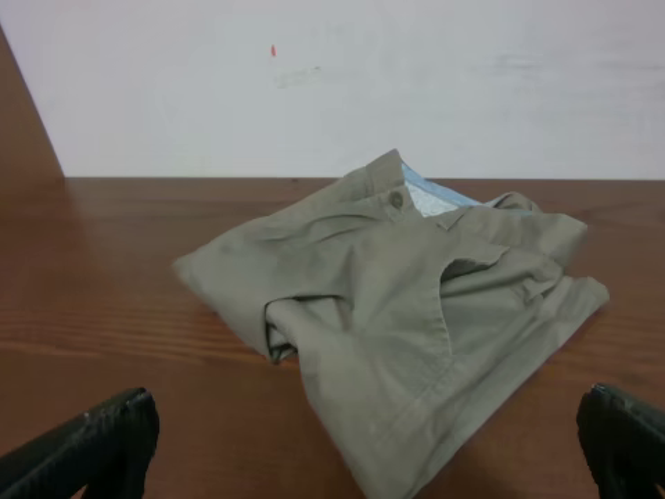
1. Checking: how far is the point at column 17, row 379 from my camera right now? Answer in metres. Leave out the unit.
0.357
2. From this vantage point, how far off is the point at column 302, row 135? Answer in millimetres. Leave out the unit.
616
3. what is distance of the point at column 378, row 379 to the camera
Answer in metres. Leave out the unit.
0.252
